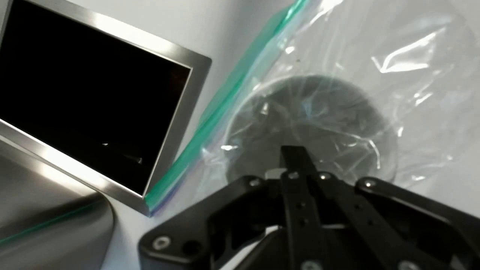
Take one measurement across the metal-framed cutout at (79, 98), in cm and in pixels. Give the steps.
Actual size ≈ 18.6 cm
Endpoints: (53, 165), (112, 18)
Apparent size = √((112 − 53)² + (165 − 18)²) = 158 px
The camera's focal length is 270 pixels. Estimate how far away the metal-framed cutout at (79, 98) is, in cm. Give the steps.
Depth = focal length × actual size / apparent size = 270 × 18.6 / 158 = 31.8 cm
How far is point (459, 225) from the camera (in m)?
0.094
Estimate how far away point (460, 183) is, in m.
0.236
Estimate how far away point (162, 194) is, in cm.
30.4
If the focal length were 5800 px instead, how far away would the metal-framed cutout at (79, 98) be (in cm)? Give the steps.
Depth = focal length × actual size / apparent size = 5800 × 18.6 / 158 = 682.8 cm
